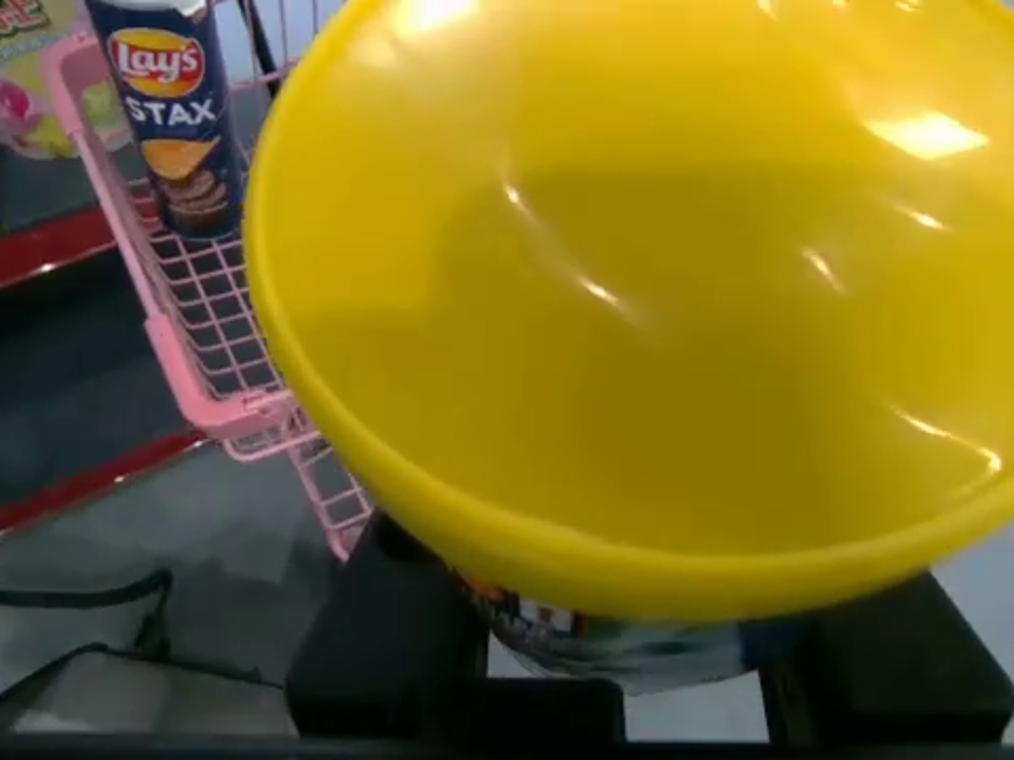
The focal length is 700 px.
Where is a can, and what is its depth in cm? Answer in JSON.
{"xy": [176, 53], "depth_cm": 39.9}
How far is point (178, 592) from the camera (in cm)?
101.4
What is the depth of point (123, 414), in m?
0.987
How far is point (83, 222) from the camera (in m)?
0.659
